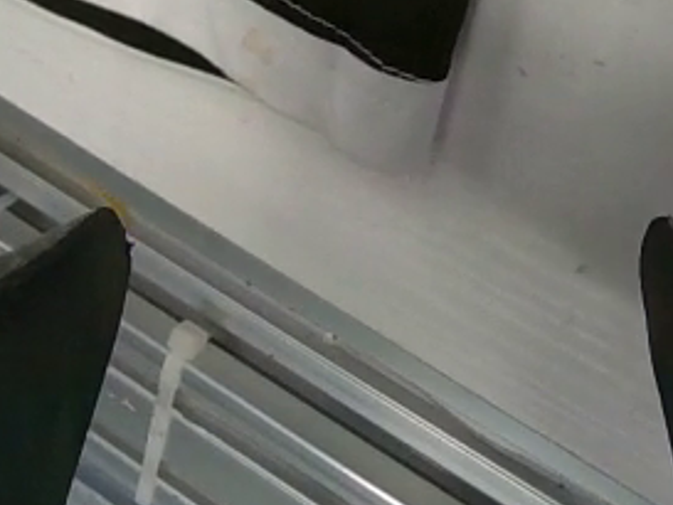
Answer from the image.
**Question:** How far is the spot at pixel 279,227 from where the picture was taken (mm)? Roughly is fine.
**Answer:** approx. 205 mm

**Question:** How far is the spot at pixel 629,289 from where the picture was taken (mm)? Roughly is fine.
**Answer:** approx. 168 mm

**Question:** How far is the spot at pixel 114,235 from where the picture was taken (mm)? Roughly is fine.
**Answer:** approx. 148 mm

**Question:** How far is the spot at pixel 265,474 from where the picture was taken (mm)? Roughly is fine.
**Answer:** approx. 254 mm

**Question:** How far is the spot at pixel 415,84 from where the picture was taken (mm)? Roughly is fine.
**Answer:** approx. 163 mm

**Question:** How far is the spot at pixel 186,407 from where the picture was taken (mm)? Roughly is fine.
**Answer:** approx. 258 mm

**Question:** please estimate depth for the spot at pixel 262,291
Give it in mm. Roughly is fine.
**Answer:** approx. 220 mm

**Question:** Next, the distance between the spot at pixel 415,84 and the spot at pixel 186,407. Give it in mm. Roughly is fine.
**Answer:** approx. 127 mm

